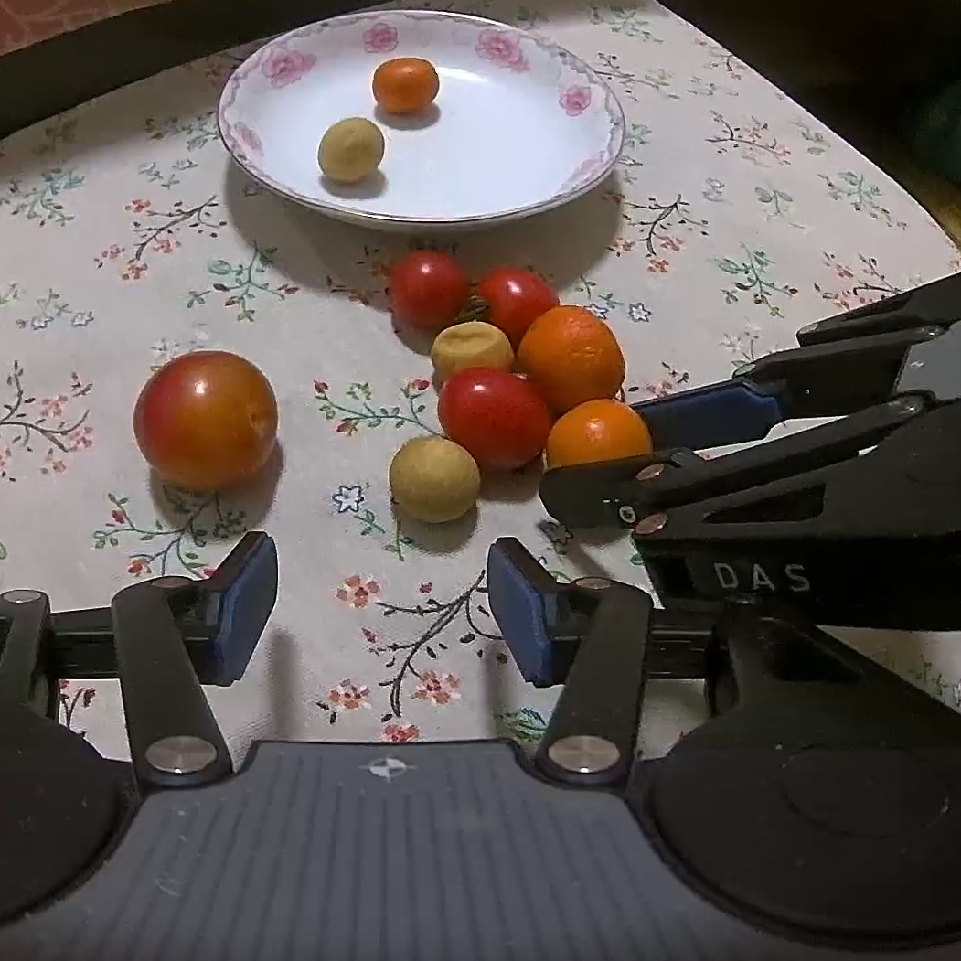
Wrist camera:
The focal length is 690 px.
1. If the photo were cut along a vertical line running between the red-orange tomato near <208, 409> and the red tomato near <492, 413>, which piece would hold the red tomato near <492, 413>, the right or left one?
right
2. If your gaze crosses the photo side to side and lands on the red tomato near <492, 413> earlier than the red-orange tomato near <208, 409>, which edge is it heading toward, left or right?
left
